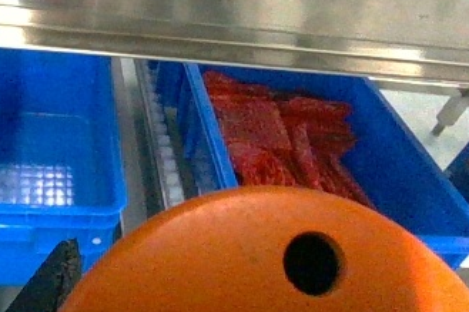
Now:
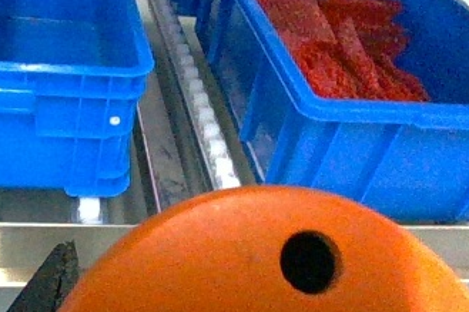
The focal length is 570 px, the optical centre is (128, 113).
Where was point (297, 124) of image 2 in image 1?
hidden
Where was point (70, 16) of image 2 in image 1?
[67, 103]
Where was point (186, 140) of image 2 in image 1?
hidden
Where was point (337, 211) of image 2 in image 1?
on the gripper
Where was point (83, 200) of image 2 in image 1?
hidden
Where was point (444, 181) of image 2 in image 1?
hidden
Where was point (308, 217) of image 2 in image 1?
on the gripper
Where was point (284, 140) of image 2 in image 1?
hidden
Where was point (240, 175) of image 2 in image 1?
hidden
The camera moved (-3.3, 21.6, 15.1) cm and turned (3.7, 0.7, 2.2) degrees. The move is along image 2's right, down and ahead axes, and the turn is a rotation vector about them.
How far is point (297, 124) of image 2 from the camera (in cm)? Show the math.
In image 1: hidden, so can't triangulate
Depth by eye ≈ 56.9 cm
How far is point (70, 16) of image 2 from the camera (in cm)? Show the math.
In image 1: (67, 103)
Lens distortion: small
With the camera's turn undone = (67, 103) rotated by (-3.7, -0.7, -2.2) degrees = (60, 142)
Disparity in y = 142 - 16 = 126 px
Pixels from centre = 142 - 113 = 29 px
Depth = (focal length · move down - pixels from centre · move ahead) / disparity = (570 · 21.6 - 29 · 15.1) / 126 = (12312 - 437.9) / 126 = 11874.1 / 126 = 94.2 cm
